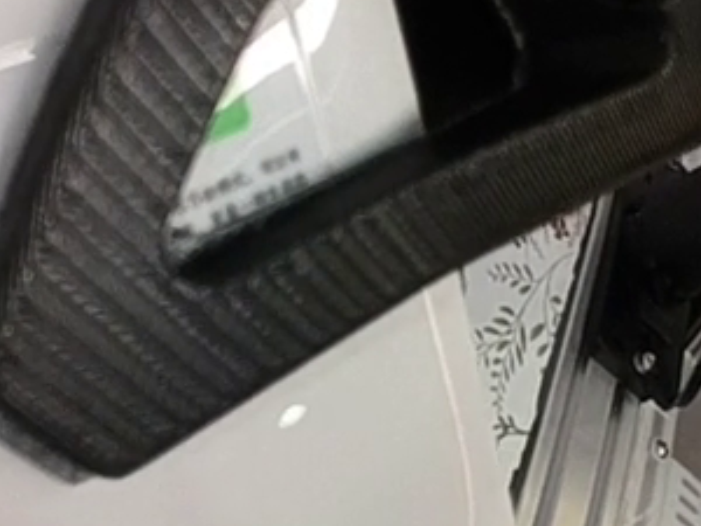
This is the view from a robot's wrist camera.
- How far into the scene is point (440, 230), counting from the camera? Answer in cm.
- 6.4 cm
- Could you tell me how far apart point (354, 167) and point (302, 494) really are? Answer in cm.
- 2.9 cm
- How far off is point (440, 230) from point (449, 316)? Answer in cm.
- 1.9 cm
